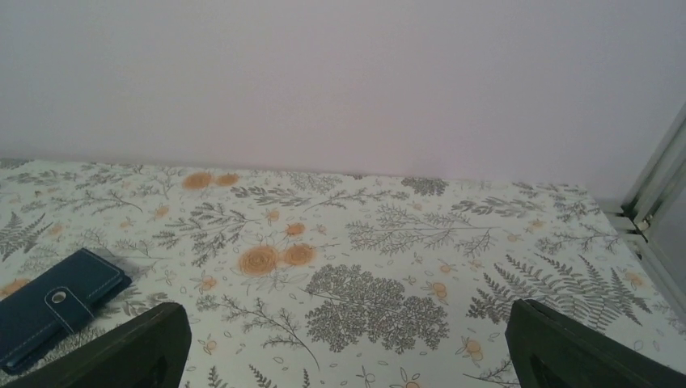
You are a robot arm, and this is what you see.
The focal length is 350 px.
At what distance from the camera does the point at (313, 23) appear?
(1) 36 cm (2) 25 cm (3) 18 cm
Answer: (1) 36 cm
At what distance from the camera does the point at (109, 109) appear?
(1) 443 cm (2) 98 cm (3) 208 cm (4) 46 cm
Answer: (4) 46 cm
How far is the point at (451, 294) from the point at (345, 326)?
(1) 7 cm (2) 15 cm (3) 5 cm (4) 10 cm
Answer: (4) 10 cm
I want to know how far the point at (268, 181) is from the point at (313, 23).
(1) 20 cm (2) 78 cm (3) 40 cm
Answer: (1) 20 cm
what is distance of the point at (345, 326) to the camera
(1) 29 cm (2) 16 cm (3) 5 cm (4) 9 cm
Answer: (1) 29 cm
